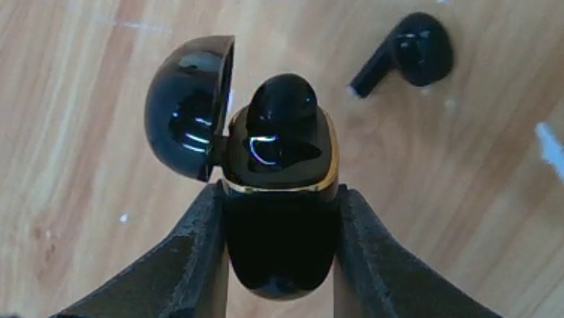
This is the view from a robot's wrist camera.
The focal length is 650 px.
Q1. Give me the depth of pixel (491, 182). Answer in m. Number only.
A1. 0.162

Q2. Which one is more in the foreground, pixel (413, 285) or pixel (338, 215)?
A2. pixel (413, 285)

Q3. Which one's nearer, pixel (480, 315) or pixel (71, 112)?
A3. pixel (480, 315)

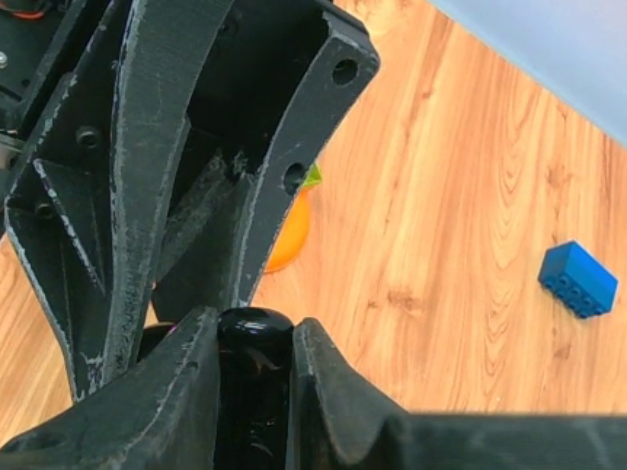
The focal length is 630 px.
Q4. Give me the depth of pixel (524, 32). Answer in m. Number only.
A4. 0.721

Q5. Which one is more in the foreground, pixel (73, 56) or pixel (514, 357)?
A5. pixel (73, 56)

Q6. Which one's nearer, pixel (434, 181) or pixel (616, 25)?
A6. pixel (434, 181)

